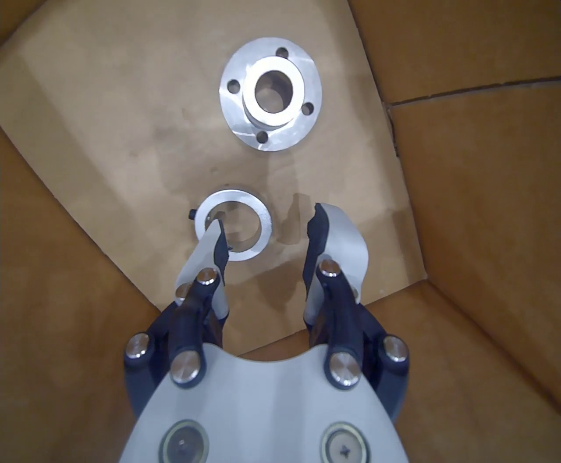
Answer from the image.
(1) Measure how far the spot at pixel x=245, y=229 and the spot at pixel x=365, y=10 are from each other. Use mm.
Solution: About 140 millimetres apart.
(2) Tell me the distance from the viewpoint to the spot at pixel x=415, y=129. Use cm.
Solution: 11 centimetres or so.
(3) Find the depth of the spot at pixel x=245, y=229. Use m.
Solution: Around 0.15 metres.
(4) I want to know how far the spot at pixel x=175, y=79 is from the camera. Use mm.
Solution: Roughly 112 millimetres from the viewpoint.
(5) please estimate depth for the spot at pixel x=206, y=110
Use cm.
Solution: 12 centimetres, roughly.
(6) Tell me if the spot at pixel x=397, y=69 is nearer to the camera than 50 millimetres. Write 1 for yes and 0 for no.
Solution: 0
